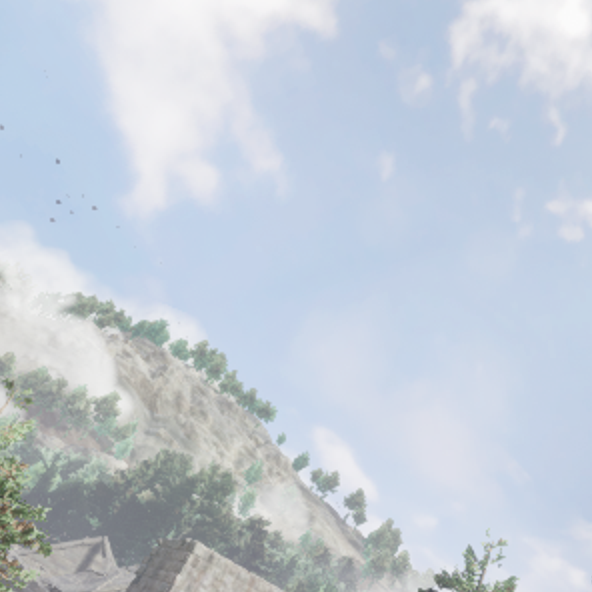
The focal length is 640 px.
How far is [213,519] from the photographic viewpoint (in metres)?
60.9

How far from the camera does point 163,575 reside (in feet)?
86.5

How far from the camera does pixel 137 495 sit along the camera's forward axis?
61.6 m

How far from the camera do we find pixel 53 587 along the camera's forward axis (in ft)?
116

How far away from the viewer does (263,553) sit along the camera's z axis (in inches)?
3015

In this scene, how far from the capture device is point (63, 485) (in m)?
67.0

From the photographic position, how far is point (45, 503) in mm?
66068

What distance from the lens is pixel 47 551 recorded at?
13940 millimetres
